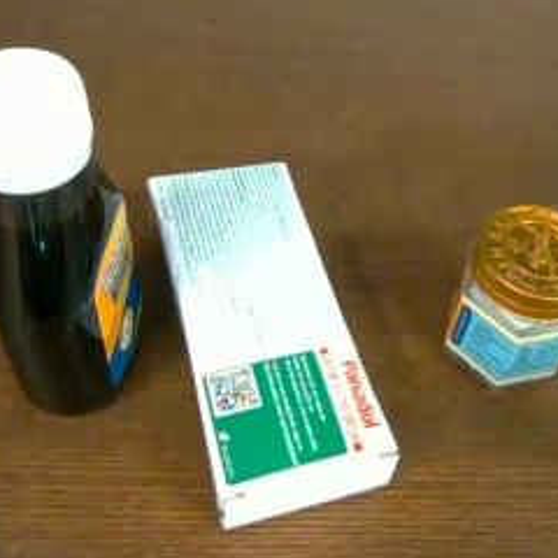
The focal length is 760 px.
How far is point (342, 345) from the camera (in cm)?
22.9
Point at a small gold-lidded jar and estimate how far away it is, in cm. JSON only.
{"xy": [528, 284], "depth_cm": 22.6}
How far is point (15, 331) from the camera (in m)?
0.20
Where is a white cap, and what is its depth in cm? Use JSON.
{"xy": [12, 94], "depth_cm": 17.1}
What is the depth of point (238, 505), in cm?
20.0
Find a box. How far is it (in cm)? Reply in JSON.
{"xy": [303, 447], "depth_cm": 20.7}
